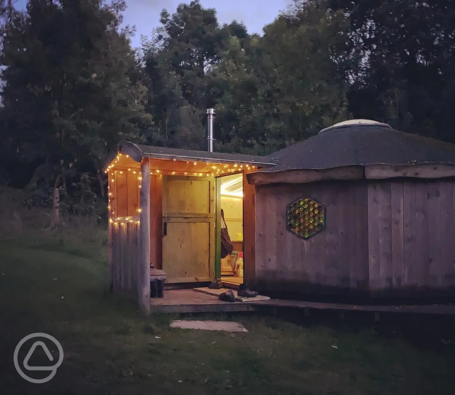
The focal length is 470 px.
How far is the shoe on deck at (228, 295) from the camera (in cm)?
644.5
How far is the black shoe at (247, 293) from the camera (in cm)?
660.5
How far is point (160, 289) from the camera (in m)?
6.54
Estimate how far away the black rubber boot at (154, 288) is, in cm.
650.0
